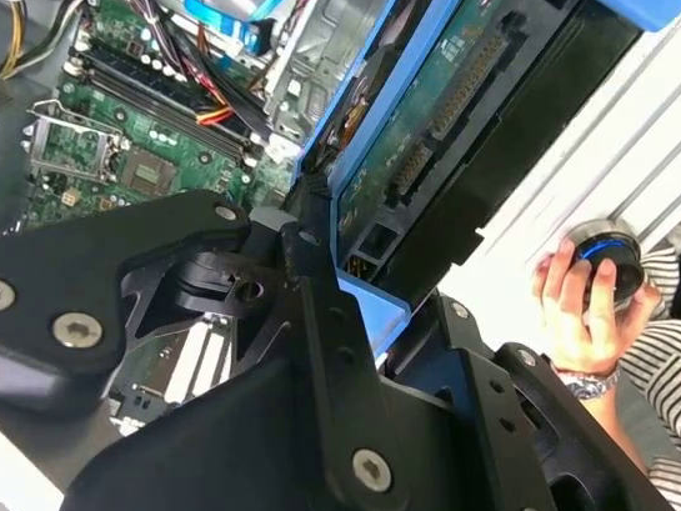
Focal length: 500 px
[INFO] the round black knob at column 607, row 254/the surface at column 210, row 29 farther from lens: The round black knob at column 607, row 254.
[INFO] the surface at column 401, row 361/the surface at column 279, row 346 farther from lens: The surface at column 401, row 361.
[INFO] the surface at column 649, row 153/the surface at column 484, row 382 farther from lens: The surface at column 649, row 153.
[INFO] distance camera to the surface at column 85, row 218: 8.4 cm.
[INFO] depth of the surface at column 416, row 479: 7.3 cm.
